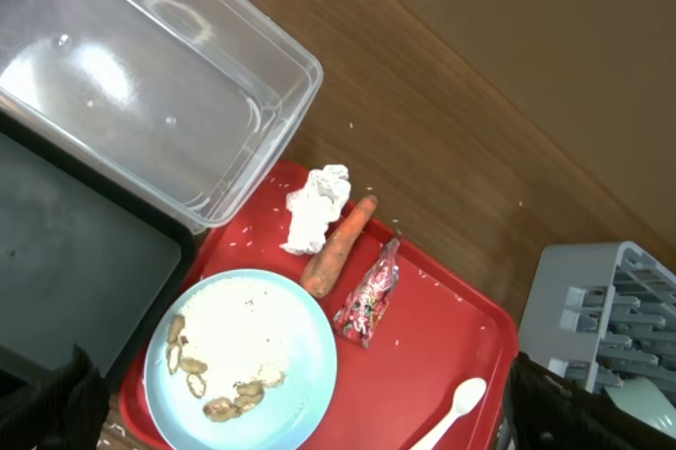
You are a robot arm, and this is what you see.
Q1. From the camera's view, is my hand to the right of the orange carrot seen at [320, 275]? Answer yes or no.
A1. no

Q2. Toward the orange carrot seen at [320, 275] in the image: is the pale blue plate seen at [257, 437] moved up or down?
A2. up

Q3. Which side of the frame must the pale blue plate seen at [257, 437] be shifted toward so it is in line with the gripper?
A3. right

